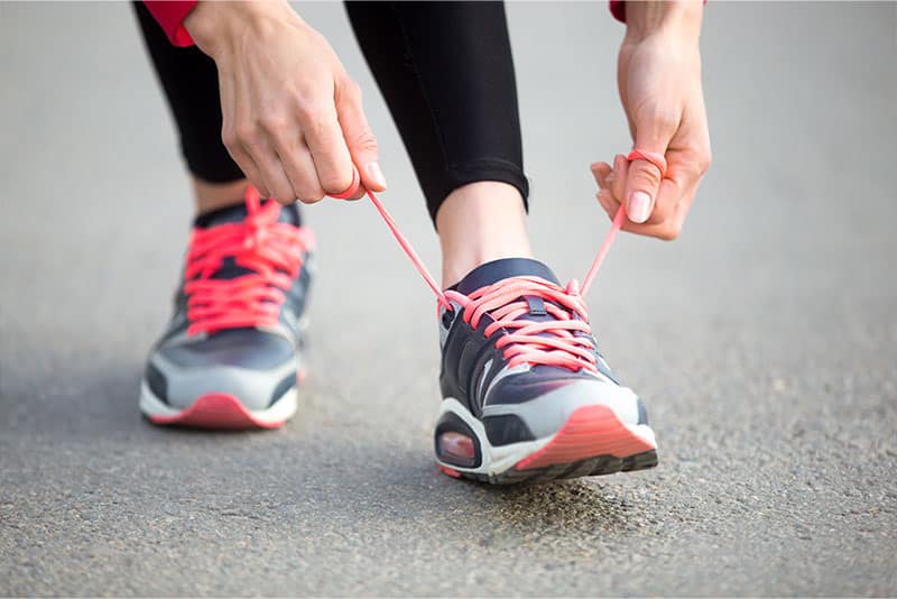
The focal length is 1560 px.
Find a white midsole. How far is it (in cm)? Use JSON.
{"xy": [509, 451], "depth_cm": 98.4}
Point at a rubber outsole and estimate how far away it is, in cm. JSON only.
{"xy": [575, 452], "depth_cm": 95.4}
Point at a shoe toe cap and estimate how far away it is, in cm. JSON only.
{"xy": [567, 403], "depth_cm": 96.1}
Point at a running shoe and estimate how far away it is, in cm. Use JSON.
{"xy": [234, 322], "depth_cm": 127.3}
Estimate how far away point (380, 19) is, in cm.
116.1
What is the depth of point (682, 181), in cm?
110.5
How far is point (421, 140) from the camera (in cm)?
113.7
